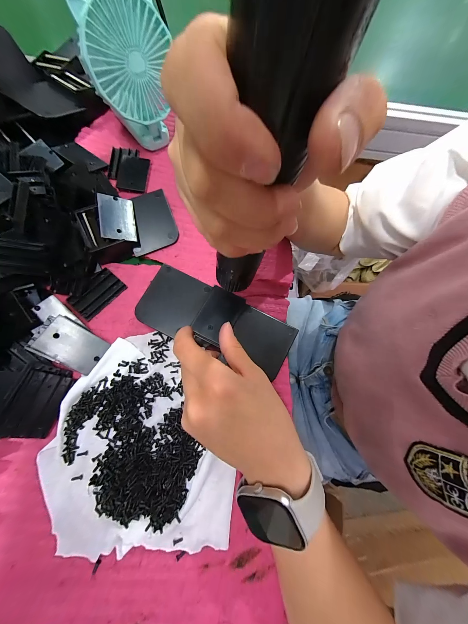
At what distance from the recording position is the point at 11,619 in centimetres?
15.9

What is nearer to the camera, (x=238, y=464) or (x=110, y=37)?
(x=238, y=464)

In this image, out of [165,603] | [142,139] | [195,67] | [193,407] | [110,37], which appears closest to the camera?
[195,67]

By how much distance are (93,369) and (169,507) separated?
141 millimetres

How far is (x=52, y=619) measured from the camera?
164 millimetres

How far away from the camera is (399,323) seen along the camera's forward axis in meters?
0.22

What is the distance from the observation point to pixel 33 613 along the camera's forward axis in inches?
6.39

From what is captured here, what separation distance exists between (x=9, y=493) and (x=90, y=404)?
0.09m

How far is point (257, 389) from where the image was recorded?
6.39 inches

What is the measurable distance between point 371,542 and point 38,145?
130.4 cm

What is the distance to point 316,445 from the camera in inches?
16.56

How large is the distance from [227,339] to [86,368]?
143 millimetres

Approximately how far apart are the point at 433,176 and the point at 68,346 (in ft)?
1.23

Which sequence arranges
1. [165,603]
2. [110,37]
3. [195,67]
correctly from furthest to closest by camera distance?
[110,37], [165,603], [195,67]

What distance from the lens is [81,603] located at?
169mm

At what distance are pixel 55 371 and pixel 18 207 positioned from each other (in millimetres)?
163

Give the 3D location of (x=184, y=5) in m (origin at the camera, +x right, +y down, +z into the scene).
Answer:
(-0.172, -1.076, 0.770)

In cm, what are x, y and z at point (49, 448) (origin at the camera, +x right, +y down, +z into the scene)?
(-16.2, 12.0, 19.3)

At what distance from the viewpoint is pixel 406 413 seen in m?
0.20

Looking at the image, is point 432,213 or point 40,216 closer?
point 432,213

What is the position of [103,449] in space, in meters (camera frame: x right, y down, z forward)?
(-0.119, 0.125, 0.199)

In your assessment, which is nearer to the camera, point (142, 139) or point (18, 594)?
point (18, 594)

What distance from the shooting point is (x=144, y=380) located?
218 millimetres
